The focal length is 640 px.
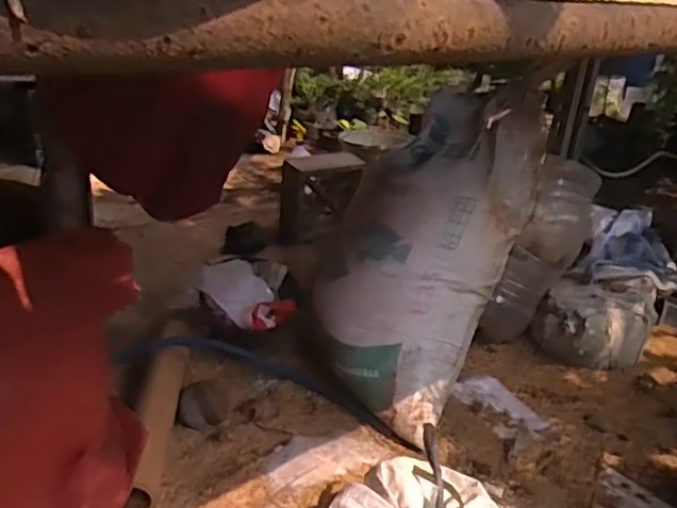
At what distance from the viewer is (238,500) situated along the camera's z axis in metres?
1.074

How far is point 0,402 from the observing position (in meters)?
0.815

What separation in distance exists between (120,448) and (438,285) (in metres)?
0.629

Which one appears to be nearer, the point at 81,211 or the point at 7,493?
the point at 7,493

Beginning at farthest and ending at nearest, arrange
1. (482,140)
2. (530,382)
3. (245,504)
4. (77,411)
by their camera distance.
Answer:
(530,382) > (482,140) > (245,504) > (77,411)

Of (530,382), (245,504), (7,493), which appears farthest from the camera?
(530,382)

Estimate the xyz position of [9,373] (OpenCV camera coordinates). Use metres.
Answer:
(-0.410, 0.148, 0.825)

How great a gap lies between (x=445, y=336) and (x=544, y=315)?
38.8cm

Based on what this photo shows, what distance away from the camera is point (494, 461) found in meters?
1.201

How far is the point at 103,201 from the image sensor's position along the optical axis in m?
2.009

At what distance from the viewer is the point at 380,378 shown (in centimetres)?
125.5

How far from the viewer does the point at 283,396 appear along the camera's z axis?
1333 mm

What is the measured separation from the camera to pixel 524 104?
4.005 ft

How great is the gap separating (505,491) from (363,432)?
0.283m

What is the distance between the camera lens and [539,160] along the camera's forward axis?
130.3 cm

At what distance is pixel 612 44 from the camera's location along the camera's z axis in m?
0.283

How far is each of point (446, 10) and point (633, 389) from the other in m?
1.416

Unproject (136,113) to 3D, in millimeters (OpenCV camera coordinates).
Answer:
(-350, -245, 1133)

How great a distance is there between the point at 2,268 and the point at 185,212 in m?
0.510

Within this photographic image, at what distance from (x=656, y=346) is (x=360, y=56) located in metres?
1.677

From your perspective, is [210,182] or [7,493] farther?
[210,182]

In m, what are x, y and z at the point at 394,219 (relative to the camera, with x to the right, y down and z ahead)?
(0.110, -0.066, 1.238)

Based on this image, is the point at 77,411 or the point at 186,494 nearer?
the point at 77,411
